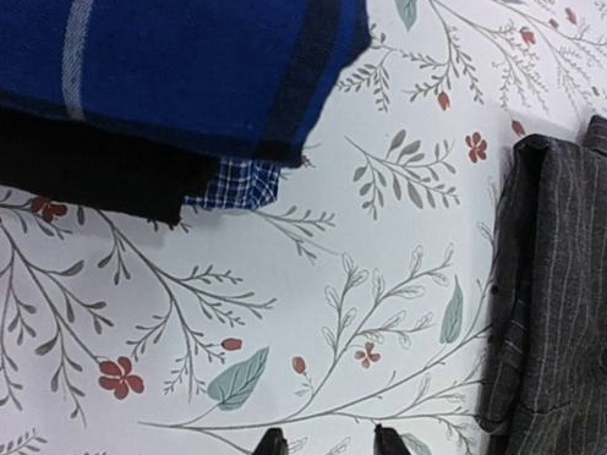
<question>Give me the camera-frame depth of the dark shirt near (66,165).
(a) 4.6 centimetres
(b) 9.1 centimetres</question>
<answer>b</answer>
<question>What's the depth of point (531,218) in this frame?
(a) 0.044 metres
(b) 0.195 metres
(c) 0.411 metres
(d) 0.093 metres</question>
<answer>b</answer>
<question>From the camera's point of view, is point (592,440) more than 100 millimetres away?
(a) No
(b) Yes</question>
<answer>b</answer>
